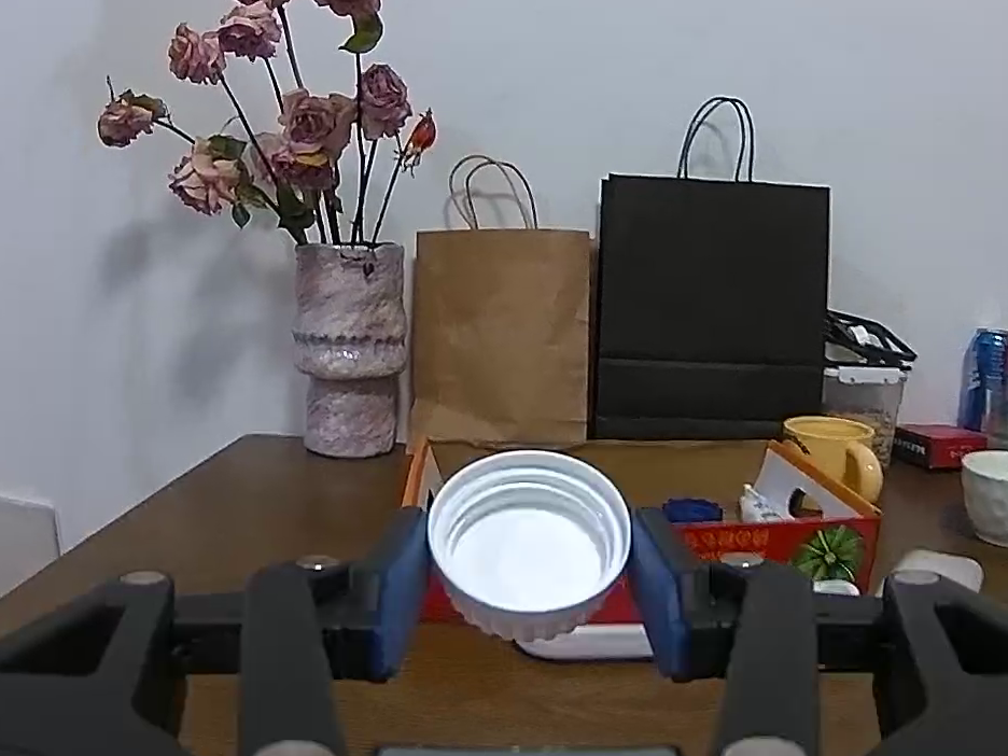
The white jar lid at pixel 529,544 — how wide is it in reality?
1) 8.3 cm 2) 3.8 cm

2

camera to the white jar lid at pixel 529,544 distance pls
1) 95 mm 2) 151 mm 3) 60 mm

2

